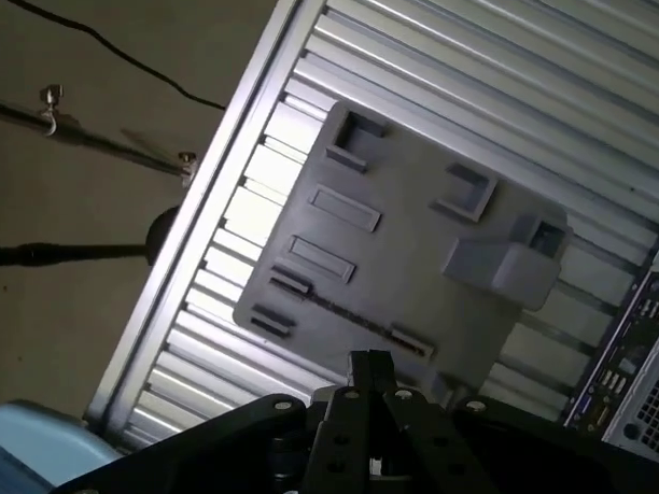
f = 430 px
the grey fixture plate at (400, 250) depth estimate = 13.9 inches
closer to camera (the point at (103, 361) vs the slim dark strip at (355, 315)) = The slim dark strip at (355, 315)
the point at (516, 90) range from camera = 13.8 inches
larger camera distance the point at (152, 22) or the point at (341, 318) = The point at (152, 22)
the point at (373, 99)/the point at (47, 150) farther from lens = The point at (47, 150)
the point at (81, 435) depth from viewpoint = 13.1 inches
